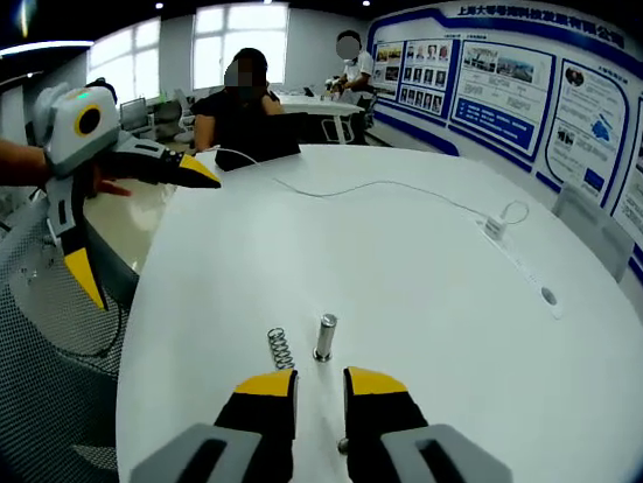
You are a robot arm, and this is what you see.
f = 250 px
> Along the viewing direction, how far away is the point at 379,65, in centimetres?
334.4 centimetres
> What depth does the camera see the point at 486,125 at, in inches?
72.7 inches
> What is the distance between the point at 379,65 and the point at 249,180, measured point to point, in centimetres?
422.5 centimetres
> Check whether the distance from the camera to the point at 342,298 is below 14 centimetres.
no
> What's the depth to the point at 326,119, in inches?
83.7 inches
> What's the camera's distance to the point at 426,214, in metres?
0.432 metres
